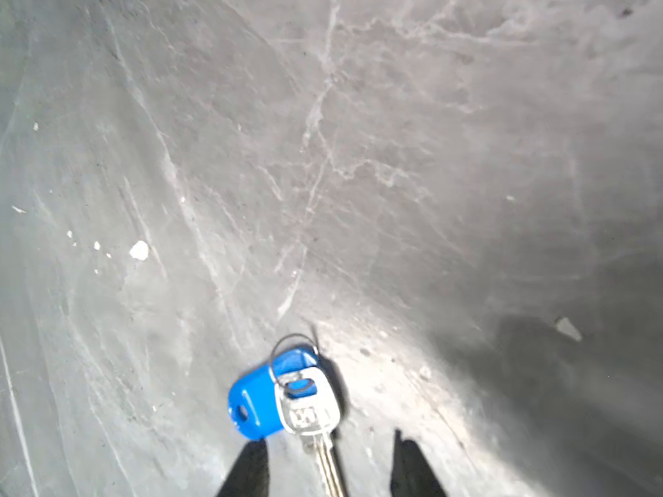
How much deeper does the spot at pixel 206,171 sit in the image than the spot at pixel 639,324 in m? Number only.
0.072
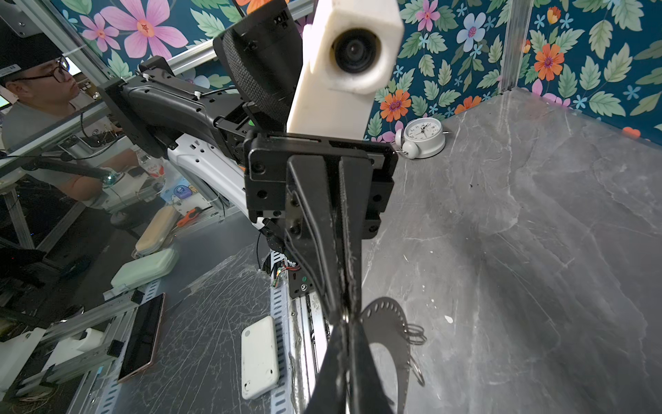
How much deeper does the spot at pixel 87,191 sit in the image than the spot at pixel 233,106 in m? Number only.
0.819
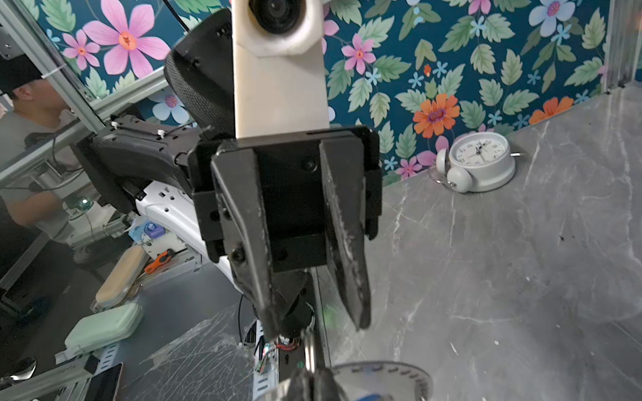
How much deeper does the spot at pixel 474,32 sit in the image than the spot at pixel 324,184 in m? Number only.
0.510
